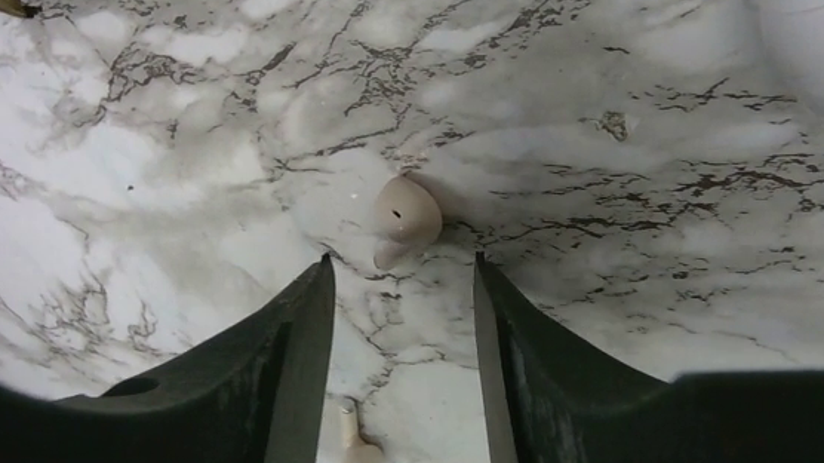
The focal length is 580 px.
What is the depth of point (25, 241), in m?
0.255
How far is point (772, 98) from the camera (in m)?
0.107
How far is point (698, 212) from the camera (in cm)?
12.3
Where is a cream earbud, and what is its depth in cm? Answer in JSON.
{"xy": [409, 220], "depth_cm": 14.8}
